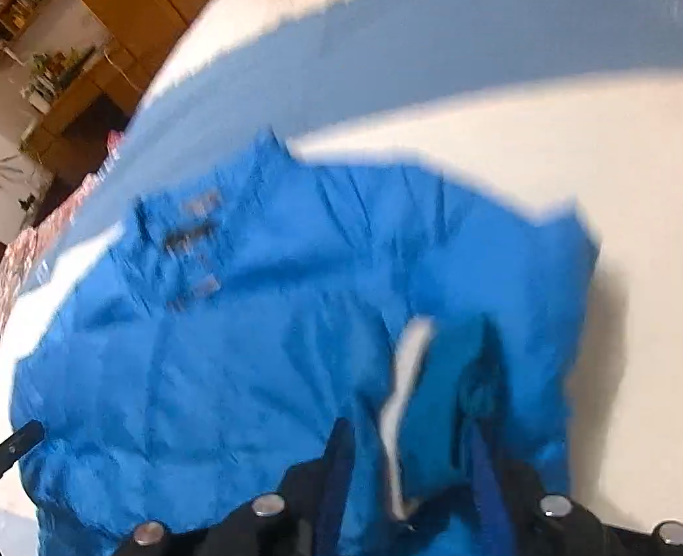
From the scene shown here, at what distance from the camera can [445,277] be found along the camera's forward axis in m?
0.18

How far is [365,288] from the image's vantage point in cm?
21.2

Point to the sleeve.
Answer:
(343, 375)

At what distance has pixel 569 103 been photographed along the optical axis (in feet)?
0.75

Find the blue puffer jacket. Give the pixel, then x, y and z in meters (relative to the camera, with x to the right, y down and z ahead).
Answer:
(211, 375), at (-0.082, 0.058, 0.237)

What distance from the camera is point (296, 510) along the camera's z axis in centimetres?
7.5

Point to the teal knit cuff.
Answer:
[441, 402]

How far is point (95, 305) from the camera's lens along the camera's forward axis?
320 millimetres

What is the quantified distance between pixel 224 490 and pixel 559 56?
38.1 cm

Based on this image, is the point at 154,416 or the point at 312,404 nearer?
the point at 312,404

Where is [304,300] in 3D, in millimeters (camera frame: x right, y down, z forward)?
(-21, 12, 228)

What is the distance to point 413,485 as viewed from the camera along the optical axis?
0.13m

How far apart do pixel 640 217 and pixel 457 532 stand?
0.608 feet

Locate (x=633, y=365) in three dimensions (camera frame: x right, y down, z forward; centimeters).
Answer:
(13.1, 3.6, 14.5)

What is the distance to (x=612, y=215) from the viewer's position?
18.2cm

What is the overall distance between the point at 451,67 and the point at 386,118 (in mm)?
75

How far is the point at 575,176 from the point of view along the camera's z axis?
0.662ft

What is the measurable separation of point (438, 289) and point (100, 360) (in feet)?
0.93

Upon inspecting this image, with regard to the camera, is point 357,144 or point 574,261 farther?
point 357,144

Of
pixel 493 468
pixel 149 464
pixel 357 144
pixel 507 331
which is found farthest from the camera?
pixel 357 144
